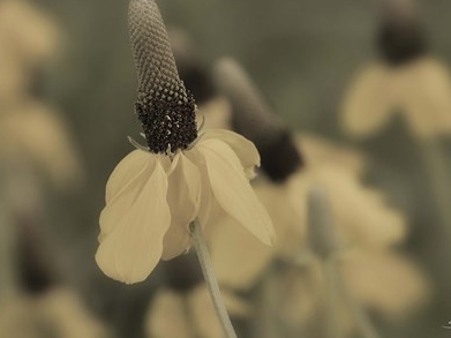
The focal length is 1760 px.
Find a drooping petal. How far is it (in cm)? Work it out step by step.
Position in the image: (136, 230)
Edges: (117, 279), (160, 164)
Span in the image = √((160 − 117)² + (279 − 164)²) = 123 px
True span ≈ 2.6 cm
Distance = focal length × true span / span in the image = 1760 × 2.6 / 123 = 37.2 cm
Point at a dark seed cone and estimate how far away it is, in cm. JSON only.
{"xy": [158, 81], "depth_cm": 38.7}
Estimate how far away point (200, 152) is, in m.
0.38
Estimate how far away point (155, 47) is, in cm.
37.9
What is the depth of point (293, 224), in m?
0.53
